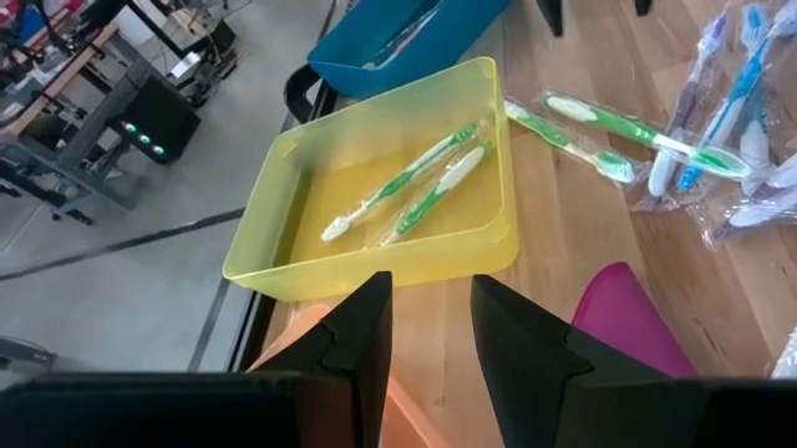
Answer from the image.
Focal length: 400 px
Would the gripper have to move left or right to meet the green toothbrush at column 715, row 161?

right

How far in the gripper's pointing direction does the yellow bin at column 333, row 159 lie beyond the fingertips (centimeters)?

37.1

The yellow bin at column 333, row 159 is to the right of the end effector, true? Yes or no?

no

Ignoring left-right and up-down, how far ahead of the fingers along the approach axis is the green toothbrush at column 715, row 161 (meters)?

0.146

